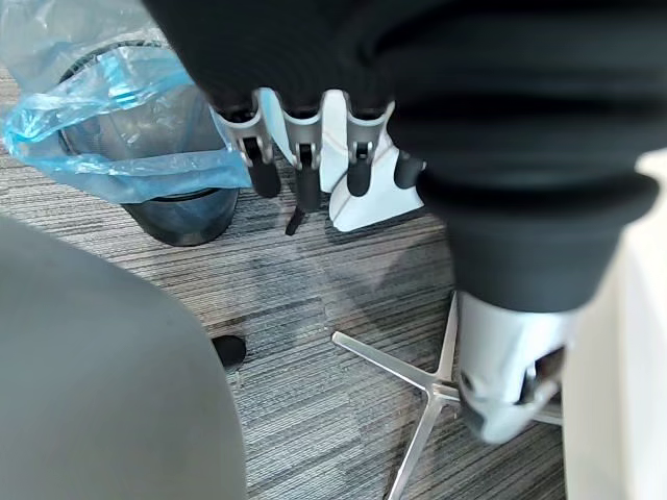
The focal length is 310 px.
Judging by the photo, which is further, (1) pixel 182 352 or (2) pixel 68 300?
(1) pixel 182 352

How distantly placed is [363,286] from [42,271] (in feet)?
1.915

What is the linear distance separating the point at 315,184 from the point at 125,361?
115 millimetres

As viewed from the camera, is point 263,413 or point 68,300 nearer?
point 68,300

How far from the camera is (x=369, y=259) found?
28.13 inches

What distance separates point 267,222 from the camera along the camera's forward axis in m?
0.654

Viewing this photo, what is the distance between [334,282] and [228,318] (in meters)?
0.220

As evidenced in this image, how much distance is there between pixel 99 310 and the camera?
0.141 m

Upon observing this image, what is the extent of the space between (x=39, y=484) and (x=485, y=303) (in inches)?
5.31

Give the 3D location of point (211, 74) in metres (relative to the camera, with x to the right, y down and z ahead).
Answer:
(-0.029, -0.041, 0.070)

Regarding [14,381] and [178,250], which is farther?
[178,250]

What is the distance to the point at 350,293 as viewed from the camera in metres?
0.676

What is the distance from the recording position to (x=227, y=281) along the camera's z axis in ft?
1.948

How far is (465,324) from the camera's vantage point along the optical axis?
7.7 cm

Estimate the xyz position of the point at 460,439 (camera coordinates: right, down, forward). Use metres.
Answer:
(0.244, 0.375, 0.655)

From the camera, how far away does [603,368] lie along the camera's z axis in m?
0.130

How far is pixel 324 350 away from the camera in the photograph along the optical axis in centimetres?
62.9
